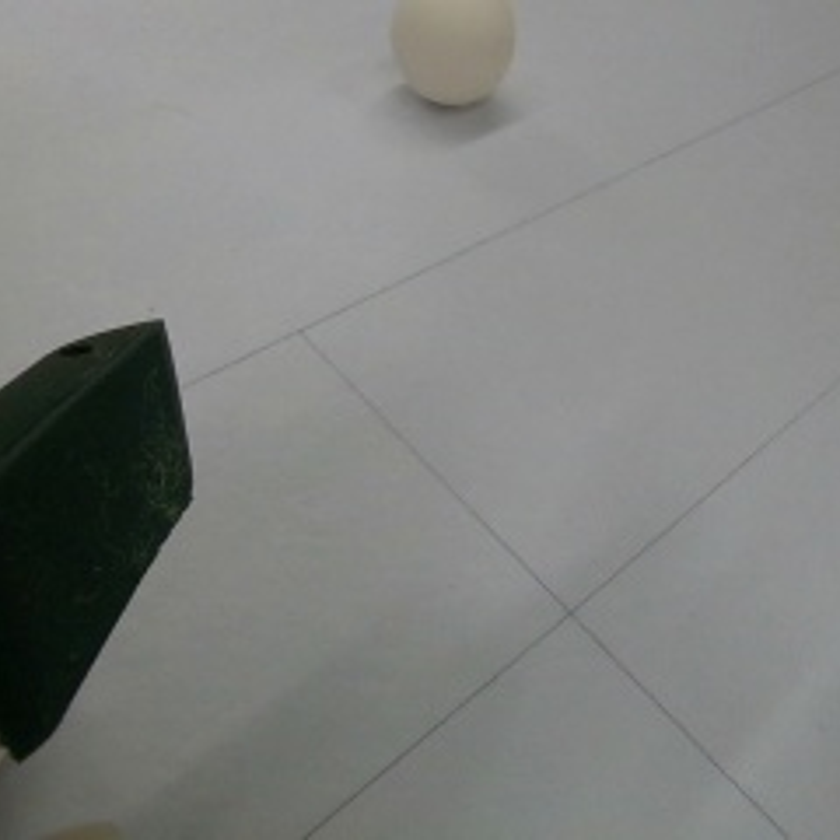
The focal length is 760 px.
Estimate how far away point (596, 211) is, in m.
0.222
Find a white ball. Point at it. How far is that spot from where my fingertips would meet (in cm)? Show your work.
Where the fingertips would meet: at (522, 387), depth ≈ 10.8 cm
White ball: at (460, 43), depth ≈ 22.7 cm
Forward = object depth − fingertip depth = 22.7 − 10.8 = 11.9 cm
Right of the fingertips ≈ -1.3 cm
Down from the fingertips ≈ -10.9 cm
Total distance = √(forward² + right² + down²) = √(11.9² + (-1.3)² + (-10.9)²) = 16.2 cm
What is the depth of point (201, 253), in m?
0.192
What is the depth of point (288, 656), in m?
0.130
